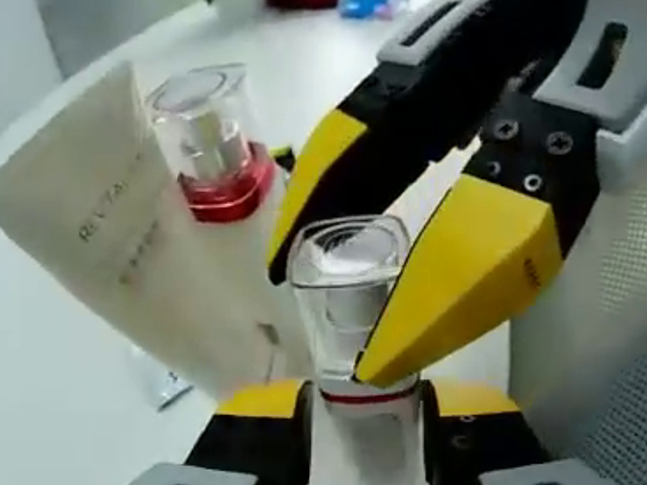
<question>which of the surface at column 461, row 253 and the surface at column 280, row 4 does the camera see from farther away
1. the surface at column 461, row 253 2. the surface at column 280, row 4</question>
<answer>2</answer>
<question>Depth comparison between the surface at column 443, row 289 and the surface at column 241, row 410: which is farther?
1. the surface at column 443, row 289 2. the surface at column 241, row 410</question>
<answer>2</answer>
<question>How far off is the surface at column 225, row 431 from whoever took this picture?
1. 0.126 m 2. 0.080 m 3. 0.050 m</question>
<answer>2</answer>
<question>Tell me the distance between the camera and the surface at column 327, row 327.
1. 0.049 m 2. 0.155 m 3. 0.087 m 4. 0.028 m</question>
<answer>3</answer>
